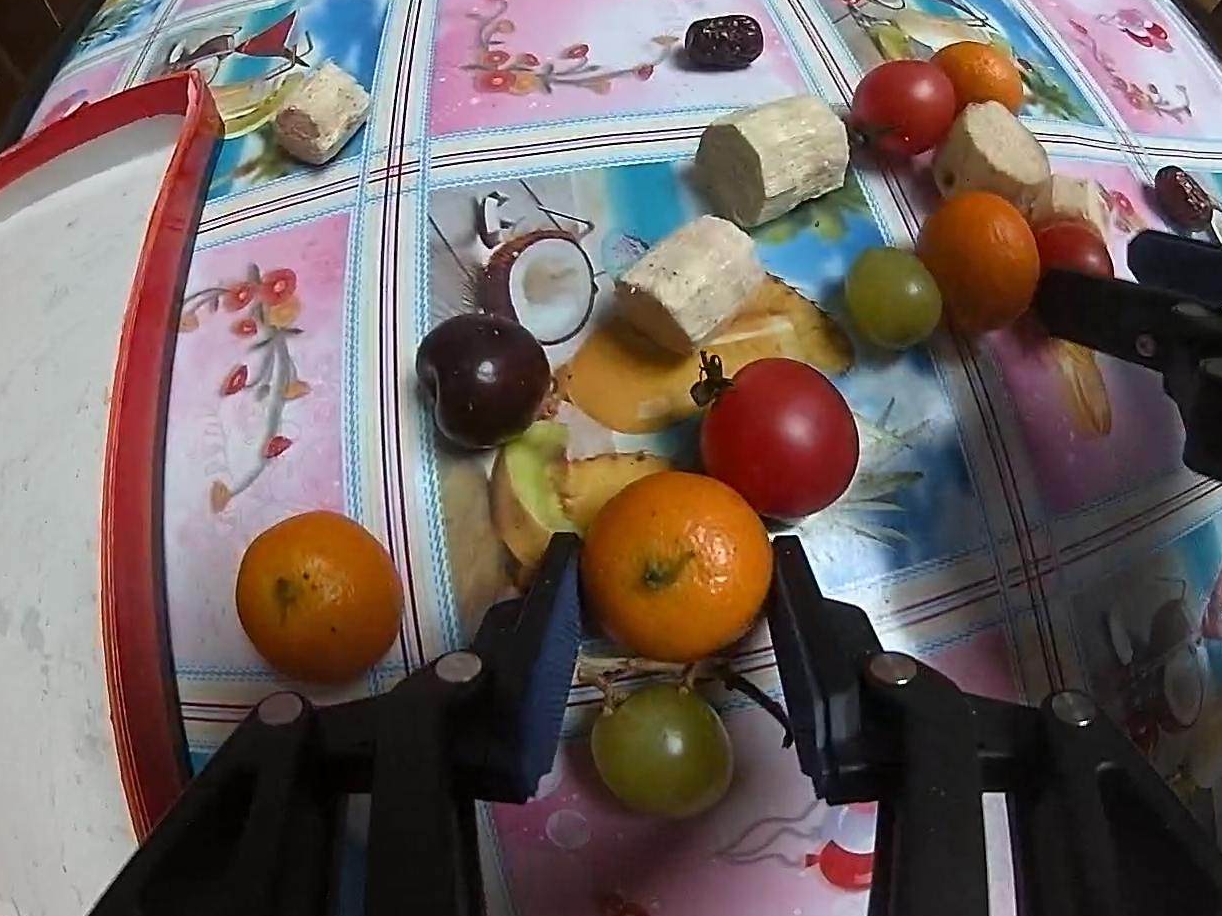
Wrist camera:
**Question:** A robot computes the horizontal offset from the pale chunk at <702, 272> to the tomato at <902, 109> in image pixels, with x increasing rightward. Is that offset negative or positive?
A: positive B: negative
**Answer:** A

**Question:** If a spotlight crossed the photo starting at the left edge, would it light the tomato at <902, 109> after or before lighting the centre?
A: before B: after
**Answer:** B

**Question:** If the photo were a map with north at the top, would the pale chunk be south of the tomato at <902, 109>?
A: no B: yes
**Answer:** B

